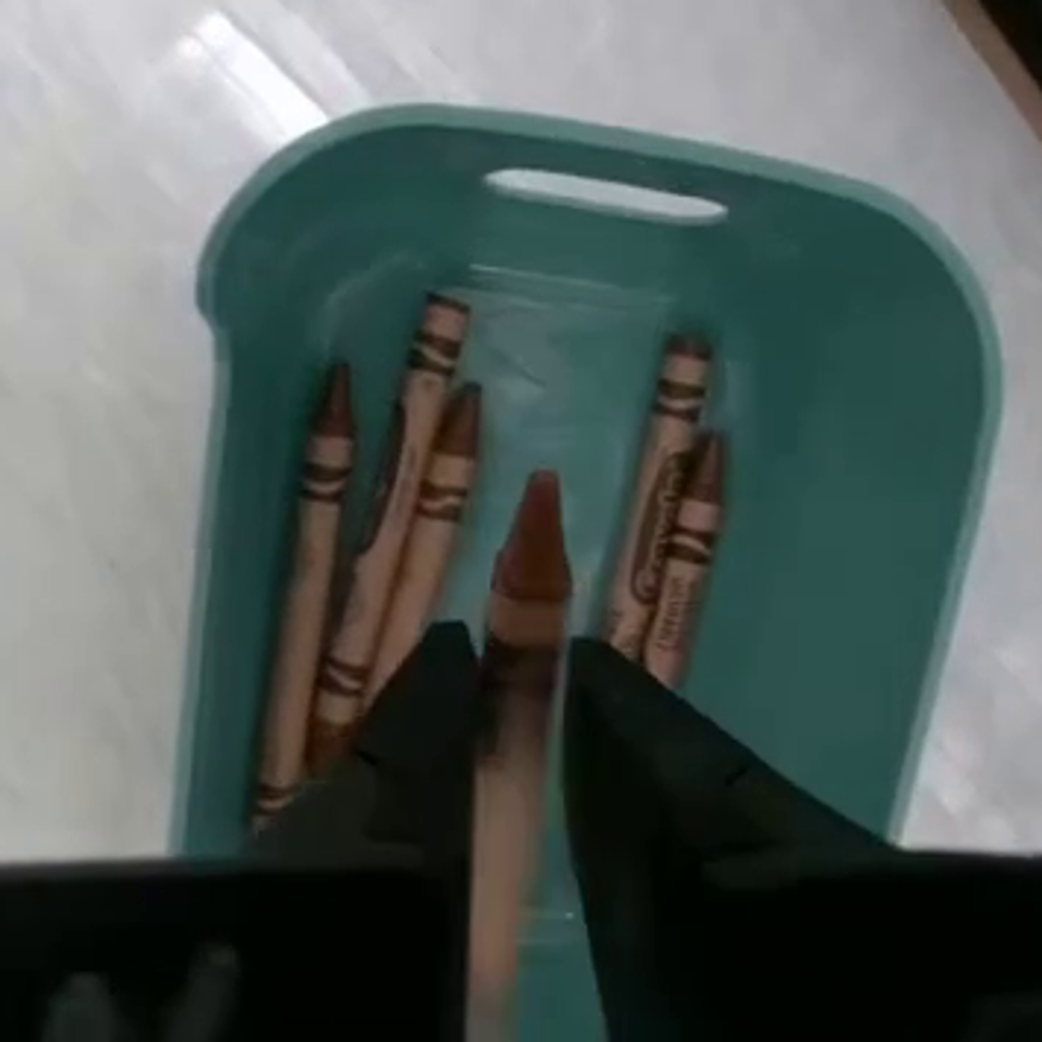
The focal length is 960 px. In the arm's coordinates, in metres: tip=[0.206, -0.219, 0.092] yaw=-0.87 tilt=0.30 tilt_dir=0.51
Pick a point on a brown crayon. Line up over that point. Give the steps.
Brown crayon: pixel (700, 512)
Where the gripper would land: (474, 600)
Gap right in the image ≈ 0.038 m
Gap up in the image ≈ 0.016 m
Image right, in the arm's axes = (cos(yaw), sin(yaw)) = (cos(-0.87), sin(-0.87)) = (0.645, -0.764)
Image up, in the arm's axes = (-sin(yaw), cos(yaw)) = (0.764, 0.645)
Move = gap right × image right + gap up × image up = 0.038 × (0.645, -0.764) + 0.016 × (0.764, 0.645) = (0.037, -0.019) m
Target = tip + move = (0.206, -0.219) + (0.037, -0.019) = (0.243, -0.238) m
Distance to move = √(0.037² + (-0.019)²) = 0.042 m
Lined up before moving (within 0.02 m)? 0.042 ≥ 0.02, so no
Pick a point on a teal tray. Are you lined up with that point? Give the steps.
Teal tray: pixel (805, 306)
Where the gripper would land: (474, 600)
Gap right in the image ≈ 0.048 m
Gap up in the image ≈ 0.050 m
Image right, in the arm's axes = (cos(yaw), sin(yaw)) = (cos(-0.87), sin(-0.87)) = (0.645, -0.764)
Image up, in the arm's axes = (-sin(yaw), cos(yaw)) = (0.764, 0.645)
Move = gap right × image right + gap up × image up = 0.048 × (0.645, -0.764) + 0.050 × (0.764, 0.645) = (0.069, -0.004) m
Target = tip + move = (0.206, -0.219) + (0.069, -0.004) = (0.275, -0.223) m
Distance to move = √(0.069² + (-0.004)²) = 0.069 m
Lined up (within 0.02 m)? 0.069 ≥ 0.02, so no
